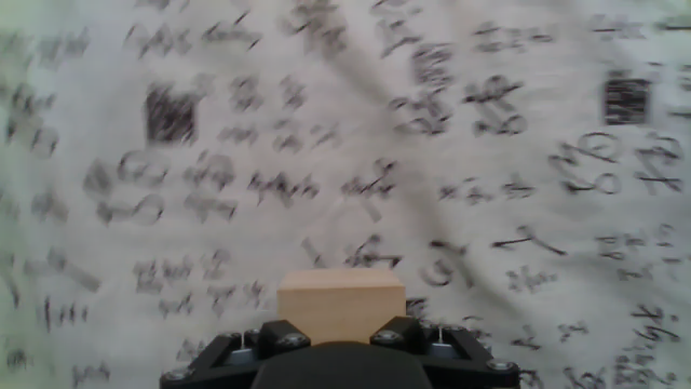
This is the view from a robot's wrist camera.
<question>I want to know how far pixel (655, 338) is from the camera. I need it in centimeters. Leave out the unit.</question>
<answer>33.7</answer>
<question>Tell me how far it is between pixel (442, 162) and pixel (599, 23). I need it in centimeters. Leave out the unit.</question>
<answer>14.2</answer>
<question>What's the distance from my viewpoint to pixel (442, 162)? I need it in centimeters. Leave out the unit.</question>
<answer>32.5</answer>
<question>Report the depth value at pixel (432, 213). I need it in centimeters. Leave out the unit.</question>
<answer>32.5</answer>
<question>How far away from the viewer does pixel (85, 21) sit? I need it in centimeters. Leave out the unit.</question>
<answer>30.9</answer>
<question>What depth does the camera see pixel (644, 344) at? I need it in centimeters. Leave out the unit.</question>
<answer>33.6</answer>
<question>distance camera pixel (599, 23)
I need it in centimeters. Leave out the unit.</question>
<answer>32.9</answer>
